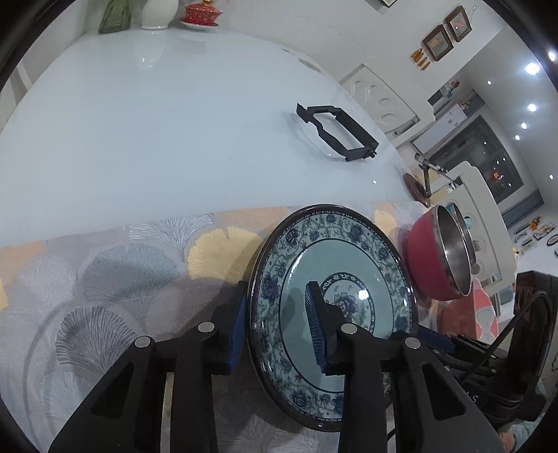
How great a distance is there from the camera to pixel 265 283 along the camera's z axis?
0.12 meters

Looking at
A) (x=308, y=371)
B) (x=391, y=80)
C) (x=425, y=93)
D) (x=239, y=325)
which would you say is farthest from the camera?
(x=425, y=93)

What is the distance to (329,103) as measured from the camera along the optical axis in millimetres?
390

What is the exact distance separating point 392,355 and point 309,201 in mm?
158

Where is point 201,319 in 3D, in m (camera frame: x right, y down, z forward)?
(-0.041, 0.047, 0.105)

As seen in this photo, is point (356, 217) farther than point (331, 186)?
No

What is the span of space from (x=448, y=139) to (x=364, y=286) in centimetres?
587.6

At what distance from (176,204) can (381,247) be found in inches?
7.17

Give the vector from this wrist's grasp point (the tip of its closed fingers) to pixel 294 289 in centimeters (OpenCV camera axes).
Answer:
(1.2, 0.2, 0.5)

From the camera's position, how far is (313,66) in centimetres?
54.8

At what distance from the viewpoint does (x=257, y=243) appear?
14.3 cm

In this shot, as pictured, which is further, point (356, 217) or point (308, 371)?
point (356, 217)

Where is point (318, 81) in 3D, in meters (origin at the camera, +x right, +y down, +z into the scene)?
(0.113, -0.404, 0.460)

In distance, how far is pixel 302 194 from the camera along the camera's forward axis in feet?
0.66

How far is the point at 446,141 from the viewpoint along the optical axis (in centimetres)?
370.4

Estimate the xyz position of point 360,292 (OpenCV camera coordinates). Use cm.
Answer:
(7.1, 5.1, 16.6)

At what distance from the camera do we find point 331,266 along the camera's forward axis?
16.1cm

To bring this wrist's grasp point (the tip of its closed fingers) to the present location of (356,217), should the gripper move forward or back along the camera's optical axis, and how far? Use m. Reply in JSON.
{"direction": "forward", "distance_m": 0.050}

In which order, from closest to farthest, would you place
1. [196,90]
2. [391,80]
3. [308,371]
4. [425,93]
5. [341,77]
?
[308,371] → [196,90] → [391,80] → [341,77] → [425,93]

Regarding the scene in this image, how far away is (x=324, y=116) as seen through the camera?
332 millimetres

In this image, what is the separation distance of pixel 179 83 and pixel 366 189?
0.950 ft

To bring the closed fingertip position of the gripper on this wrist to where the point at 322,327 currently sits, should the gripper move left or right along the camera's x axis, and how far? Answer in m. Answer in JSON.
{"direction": "right", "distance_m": 0.019}

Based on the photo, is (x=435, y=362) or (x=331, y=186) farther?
(x=331, y=186)

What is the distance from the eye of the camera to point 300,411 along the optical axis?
0.09m

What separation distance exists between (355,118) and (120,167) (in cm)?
47.6

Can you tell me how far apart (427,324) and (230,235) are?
256 mm

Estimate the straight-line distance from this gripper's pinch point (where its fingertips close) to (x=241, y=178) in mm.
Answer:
97
